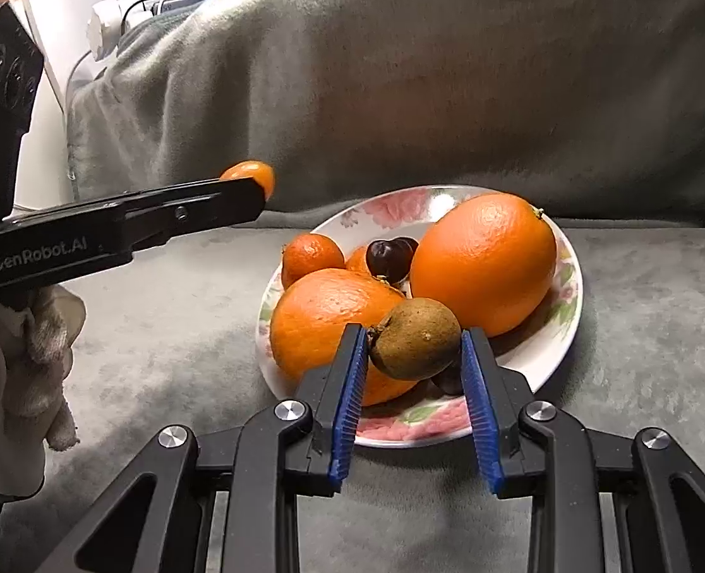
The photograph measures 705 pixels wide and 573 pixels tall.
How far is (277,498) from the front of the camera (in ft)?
0.195

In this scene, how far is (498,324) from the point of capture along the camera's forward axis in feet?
0.539

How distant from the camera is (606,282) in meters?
0.192

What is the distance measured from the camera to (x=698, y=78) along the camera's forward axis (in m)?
0.128

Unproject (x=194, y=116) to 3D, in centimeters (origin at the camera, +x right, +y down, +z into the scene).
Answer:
(-13.9, -13.8, 28.9)

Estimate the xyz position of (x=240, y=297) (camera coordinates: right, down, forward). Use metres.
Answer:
(-0.085, 0.009, 0.288)

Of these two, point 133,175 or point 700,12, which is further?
point 133,175

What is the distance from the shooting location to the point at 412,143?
9.74 inches

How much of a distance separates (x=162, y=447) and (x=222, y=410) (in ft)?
0.523

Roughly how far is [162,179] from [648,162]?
16.49 inches

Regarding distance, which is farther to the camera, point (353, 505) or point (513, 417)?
point (353, 505)

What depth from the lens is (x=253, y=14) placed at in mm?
218

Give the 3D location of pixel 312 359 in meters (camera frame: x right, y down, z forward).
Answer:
(-0.016, 0.029, 0.151)

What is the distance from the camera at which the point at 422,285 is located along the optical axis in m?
0.175

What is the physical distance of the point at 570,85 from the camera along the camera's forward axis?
0.174m

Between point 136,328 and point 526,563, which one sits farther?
point 136,328

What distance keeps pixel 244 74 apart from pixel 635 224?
308mm

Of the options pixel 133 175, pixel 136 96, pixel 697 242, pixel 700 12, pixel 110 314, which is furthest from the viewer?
pixel 133 175

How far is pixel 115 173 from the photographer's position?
40.1 cm

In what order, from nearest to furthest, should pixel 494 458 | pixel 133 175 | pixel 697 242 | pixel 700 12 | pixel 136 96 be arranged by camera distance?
pixel 494 458 → pixel 700 12 → pixel 697 242 → pixel 136 96 → pixel 133 175

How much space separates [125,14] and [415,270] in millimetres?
406

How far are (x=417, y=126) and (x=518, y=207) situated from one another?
0.364 feet

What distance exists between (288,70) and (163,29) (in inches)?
6.29
